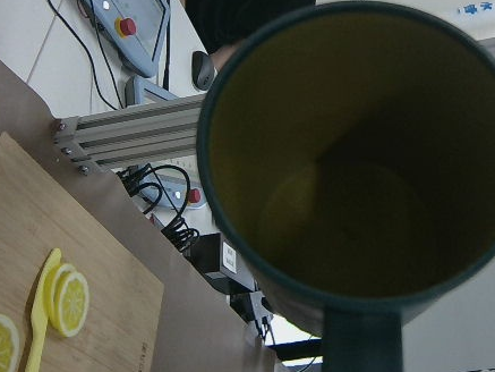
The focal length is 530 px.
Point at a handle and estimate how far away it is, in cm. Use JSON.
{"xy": [360, 344], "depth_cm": 10.0}
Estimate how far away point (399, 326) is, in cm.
10.5
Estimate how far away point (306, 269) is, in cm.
17.7
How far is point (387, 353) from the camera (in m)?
0.099
